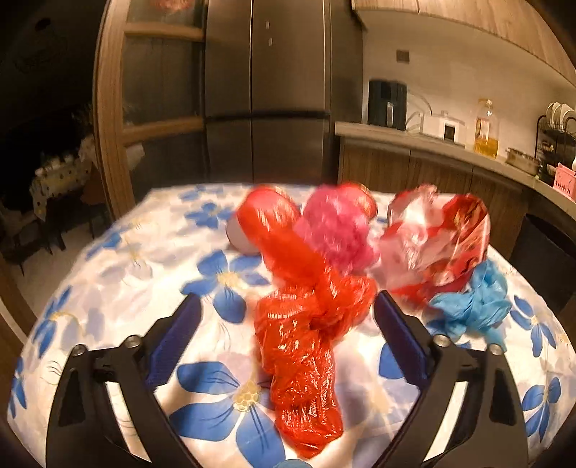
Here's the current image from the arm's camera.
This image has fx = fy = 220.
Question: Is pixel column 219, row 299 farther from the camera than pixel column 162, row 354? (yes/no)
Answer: Yes

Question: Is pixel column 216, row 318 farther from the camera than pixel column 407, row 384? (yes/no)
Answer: Yes

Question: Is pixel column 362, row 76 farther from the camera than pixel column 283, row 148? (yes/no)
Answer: Yes

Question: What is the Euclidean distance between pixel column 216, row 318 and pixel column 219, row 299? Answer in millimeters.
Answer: Approx. 23 mm

